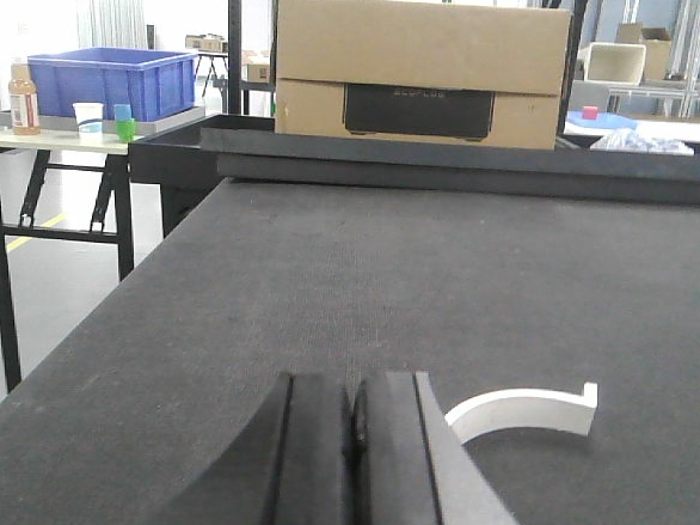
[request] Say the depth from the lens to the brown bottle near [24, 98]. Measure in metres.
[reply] It's 1.343 metres away.
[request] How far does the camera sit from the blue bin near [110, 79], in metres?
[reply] The blue bin near [110, 79] sits about 1.421 metres away.
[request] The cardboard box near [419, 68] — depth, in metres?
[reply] Looks like 0.921 metres.
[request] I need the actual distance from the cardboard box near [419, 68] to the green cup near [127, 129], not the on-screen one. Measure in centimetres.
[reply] Around 75.7 centimetres.
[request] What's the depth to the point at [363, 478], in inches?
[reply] Estimated at 3.3 inches.
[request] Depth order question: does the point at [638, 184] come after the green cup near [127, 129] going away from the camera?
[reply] Nope.
